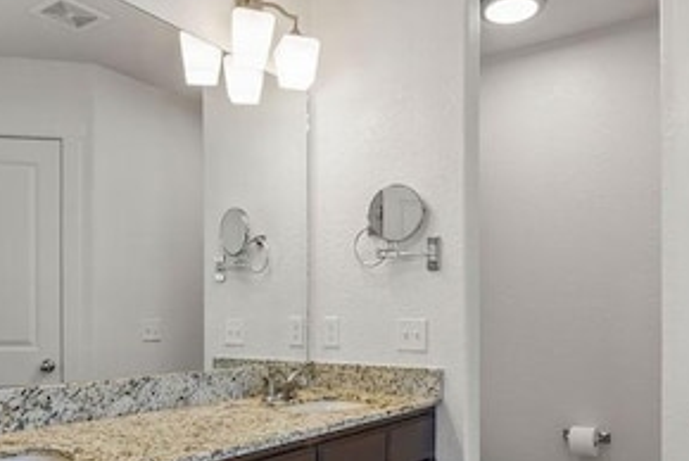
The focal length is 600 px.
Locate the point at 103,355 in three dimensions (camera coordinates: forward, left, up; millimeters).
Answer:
(1661, 678, -361)

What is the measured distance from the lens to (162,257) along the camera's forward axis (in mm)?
1886

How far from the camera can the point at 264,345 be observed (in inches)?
86.8

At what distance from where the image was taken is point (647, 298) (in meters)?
2.47

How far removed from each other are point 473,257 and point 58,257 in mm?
1291

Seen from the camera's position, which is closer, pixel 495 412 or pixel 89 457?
pixel 89 457

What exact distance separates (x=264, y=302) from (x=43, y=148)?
2.99 ft

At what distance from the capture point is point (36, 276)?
1.56 m

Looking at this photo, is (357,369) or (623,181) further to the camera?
(623,181)

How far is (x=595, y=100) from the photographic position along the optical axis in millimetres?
2700

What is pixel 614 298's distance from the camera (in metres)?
2.55

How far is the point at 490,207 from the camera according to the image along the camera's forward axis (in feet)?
9.54

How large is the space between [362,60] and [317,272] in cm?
80

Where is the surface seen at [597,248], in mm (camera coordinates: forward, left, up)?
(2613, -1087, -98)

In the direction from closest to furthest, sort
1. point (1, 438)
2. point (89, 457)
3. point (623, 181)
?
point (89, 457)
point (1, 438)
point (623, 181)

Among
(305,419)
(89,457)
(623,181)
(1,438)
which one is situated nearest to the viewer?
(89,457)

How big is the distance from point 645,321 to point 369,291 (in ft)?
3.90

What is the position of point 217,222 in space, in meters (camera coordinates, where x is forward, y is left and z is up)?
(2.08, 0.43, 0.01)

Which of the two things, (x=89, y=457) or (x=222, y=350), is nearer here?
(x=89, y=457)

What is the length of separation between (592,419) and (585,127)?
1264 millimetres

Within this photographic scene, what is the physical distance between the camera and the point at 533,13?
256 cm

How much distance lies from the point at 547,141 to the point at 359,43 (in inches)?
39.3

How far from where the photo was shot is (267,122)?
2.31 meters
